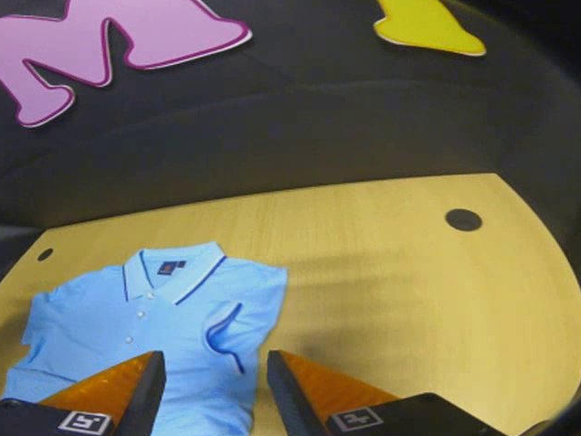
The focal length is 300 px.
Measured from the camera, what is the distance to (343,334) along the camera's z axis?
0.997 feet

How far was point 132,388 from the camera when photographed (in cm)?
8.3

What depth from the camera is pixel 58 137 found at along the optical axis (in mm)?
365

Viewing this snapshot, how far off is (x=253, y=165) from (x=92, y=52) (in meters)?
0.34

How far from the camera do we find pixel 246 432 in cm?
21.8

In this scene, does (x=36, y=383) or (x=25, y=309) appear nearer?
(x=36, y=383)

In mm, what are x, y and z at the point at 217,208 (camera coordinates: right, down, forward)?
(-143, -21, 564)

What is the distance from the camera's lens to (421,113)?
41.1 cm

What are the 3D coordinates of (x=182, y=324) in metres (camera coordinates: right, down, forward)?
(-0.139, 0.163, 0.345)

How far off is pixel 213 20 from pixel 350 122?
10.03 inches

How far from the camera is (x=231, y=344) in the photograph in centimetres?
30.7

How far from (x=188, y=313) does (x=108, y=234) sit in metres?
0.36

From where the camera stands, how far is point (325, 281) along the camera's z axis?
373 mm

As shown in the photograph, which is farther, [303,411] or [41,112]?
[41,112]

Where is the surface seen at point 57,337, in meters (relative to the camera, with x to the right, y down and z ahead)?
(-0.376, 0.227, 0.329)

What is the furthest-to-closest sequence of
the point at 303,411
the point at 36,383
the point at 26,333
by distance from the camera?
the point at 26,333 → the point at 36,383 → the point at 303,411

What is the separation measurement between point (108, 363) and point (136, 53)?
483mm

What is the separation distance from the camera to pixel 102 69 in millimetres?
286

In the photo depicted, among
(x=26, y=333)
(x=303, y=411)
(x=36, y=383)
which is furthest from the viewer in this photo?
(x=26, y=333)

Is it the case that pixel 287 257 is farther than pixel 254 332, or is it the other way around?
pixel 287 257

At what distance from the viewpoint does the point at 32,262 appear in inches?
21.12

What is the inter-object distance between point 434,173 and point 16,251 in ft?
3.65

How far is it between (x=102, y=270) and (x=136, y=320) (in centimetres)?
18.0
